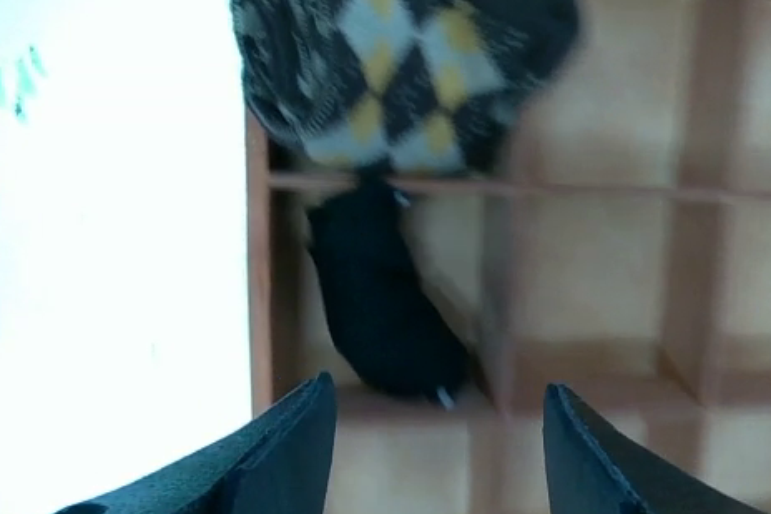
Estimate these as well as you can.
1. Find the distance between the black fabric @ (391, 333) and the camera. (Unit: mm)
I'd estimate 231 mm.
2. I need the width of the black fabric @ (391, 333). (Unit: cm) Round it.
Looks like 4 cm.
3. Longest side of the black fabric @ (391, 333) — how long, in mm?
Best guess, 79 mm.
